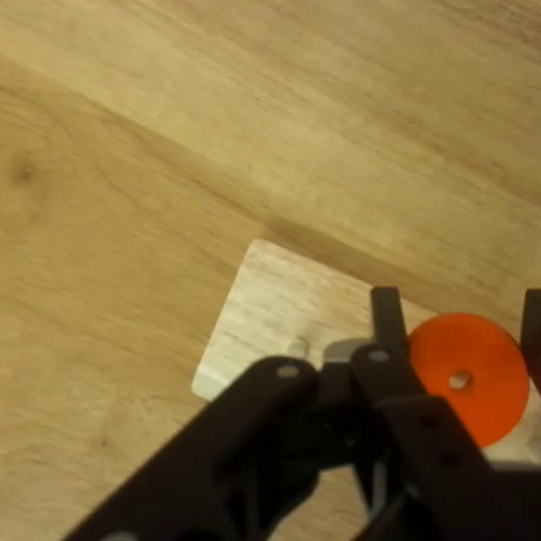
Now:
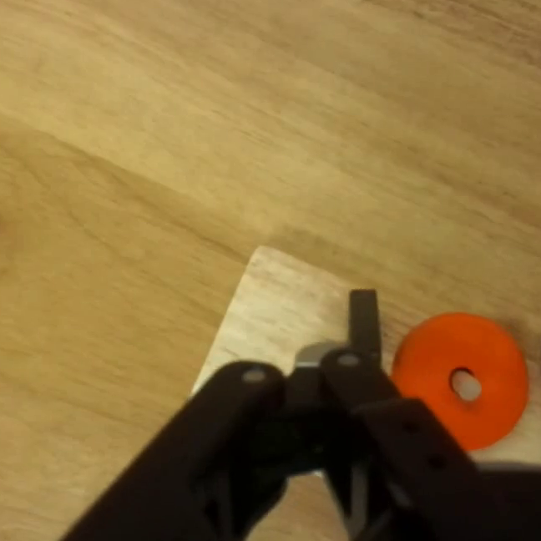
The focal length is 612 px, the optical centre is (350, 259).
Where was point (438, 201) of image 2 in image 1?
[432, 169]
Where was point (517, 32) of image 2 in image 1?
[514, 13]
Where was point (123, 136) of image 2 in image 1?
[146, 97]
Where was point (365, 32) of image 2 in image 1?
[371, 7]
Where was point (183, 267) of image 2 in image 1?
[196, 220]
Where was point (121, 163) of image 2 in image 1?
[143, 122]
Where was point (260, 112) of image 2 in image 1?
[271, 80]
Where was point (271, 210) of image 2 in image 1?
[278, 171]
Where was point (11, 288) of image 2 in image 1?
[43, 232]
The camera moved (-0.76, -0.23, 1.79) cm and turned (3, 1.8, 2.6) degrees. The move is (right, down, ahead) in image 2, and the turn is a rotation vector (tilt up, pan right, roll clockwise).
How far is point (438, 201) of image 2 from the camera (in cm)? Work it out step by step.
Match in image 1: (432, 169)
Lens distortion: small
Without the rotation = (432, 169) rotated by (-3, -1.8, -2.6) degrees = (409, 199)
Disparity in x = 409 - 438 = -29 px
Pixels from centre = 409 - 350 = 59 px
Depth = (focal length * move right - pixels from centre * move ahead) / disparity = (612 * (-0.76) - 59 * 1.79) / (-29) = (-465.12 - 105.61) / (-29) = -570.73 / (-29) = 19.7 cm
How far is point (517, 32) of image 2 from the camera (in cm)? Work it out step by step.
Match in image 1: (514, 13)
Lens distortion: small
Without the rotation = (514, 13) rotated by (-3, -1.8, -2.6) degrees = (480, 45)
Disparity in x = 480 - 517 = -37 px
Pixels from centre = 480 - 350 = 130 px
Depth = (focal length * move right - pixels from centre * move ahead) / disparity = (612 * (-0.76) - 130 * 1.79) / (-37) = (-465.12 - 232.7) / (-37) = -697.82 / (-37) = 18.9 cm
